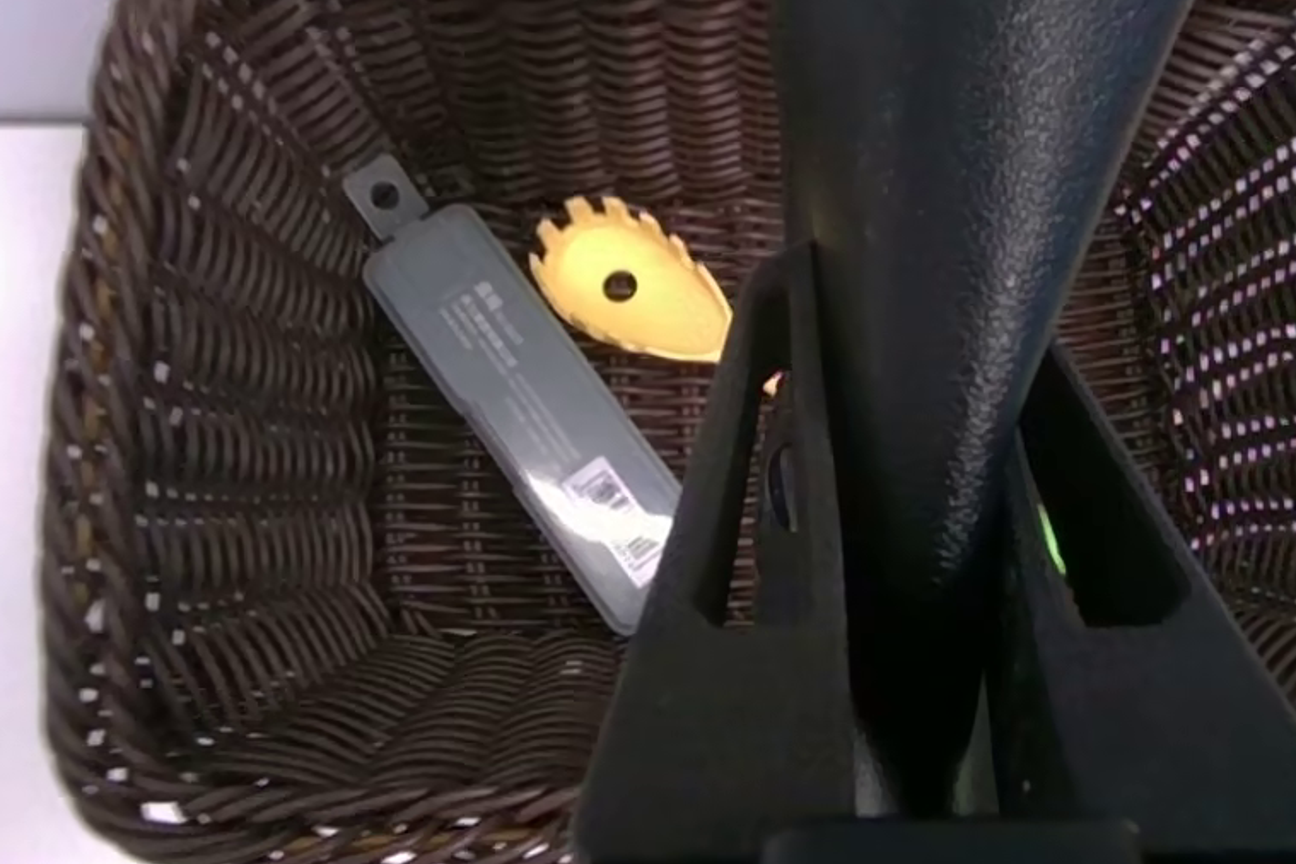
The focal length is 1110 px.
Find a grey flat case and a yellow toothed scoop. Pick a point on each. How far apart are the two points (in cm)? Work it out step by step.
Grey flat case: pixel (501, 390), depth ≈ 29.6 cm
Yellow toothed scoop: pixel (625, 280), depth ≈ 32.0 cm
Difference in the image plane ≈ 4.3 cm
Depth difference = 32.0 - 29.6 = 2.4 cm
Straight-line distance = √(difference in the image plane² + depth difference²) = √(4.3² + 2.4²) = 4.9 cm
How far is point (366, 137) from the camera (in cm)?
29.4
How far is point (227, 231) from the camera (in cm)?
25.2
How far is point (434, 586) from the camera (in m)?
0.30
